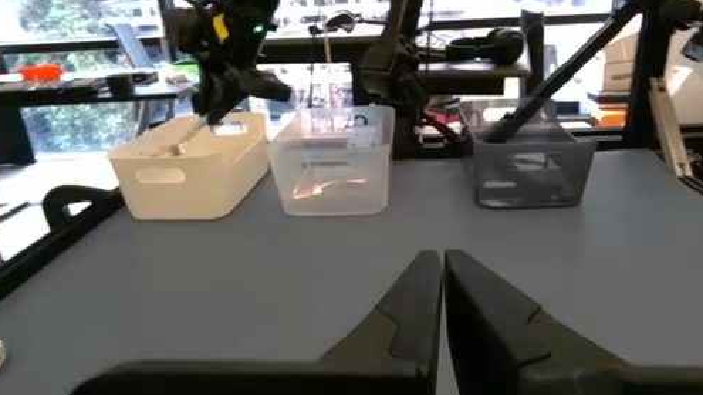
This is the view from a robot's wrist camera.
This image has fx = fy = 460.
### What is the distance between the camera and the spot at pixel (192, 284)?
16.9 in.

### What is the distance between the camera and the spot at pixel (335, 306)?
15.0 in.

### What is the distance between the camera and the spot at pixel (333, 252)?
18.2 in.

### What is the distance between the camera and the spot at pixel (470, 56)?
42.4 in.

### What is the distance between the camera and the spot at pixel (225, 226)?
21.0 in.

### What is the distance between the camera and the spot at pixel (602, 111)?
119.8 in.

